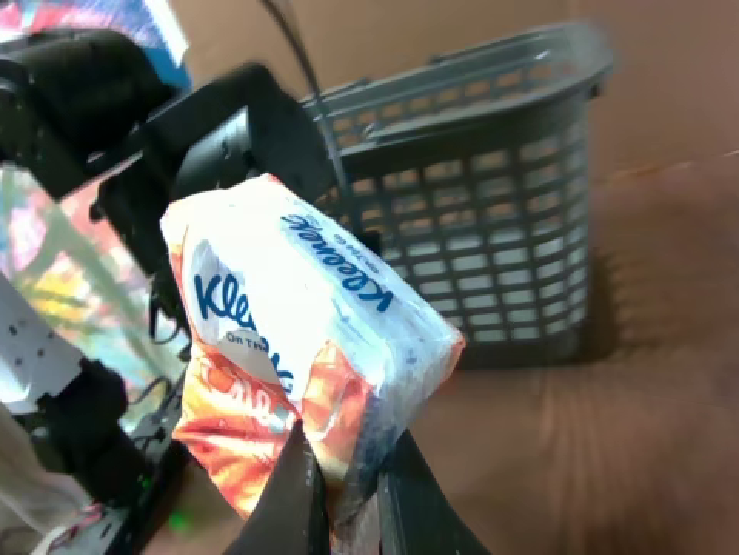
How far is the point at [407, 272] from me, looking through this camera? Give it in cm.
Estimated at 47 cm.
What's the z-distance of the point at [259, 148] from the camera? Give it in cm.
It's about 21 cm away.
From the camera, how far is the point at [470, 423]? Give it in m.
About 0.48 m from the camera.
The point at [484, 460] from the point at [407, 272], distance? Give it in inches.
approx 7 in
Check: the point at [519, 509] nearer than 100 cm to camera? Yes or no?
yes
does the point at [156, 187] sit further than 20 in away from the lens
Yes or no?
no
